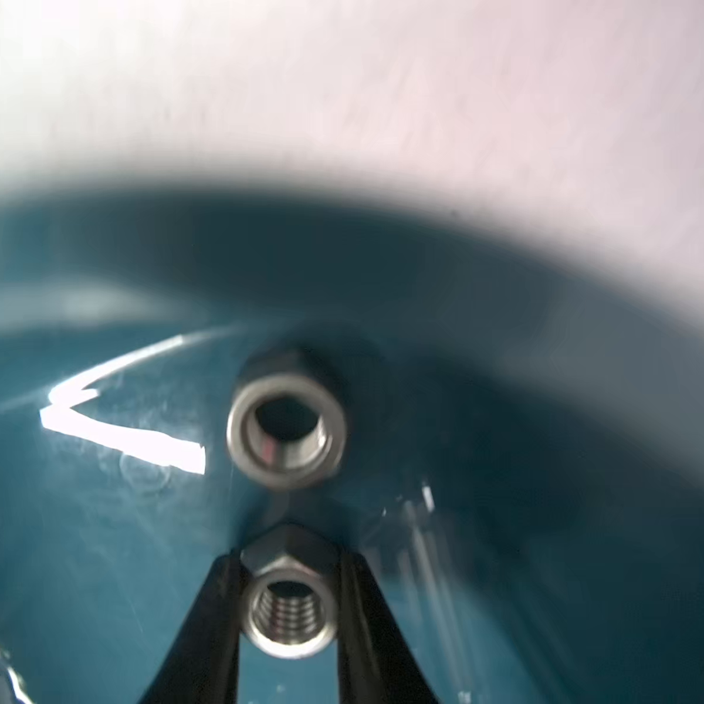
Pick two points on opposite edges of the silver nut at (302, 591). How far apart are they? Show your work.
Physical span: about 1.9 cm
Edges: (245, 590), (337, 593)
Span in pixels = sqrt((337 - 245)^2 + (593 - 590)^2) = 92 px
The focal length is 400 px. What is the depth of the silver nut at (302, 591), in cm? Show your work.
Depth = focal length * physical span / span in pixels = 400 * 1.9 / 92 = 8.3 cm
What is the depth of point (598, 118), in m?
0.072
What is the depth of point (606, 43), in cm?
6.9
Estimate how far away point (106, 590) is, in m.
0.099
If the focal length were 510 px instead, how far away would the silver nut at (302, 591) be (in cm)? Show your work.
Depth = focal length * physical span / span in pixels = 510 * 1.9 / 92 = 10.5 cm
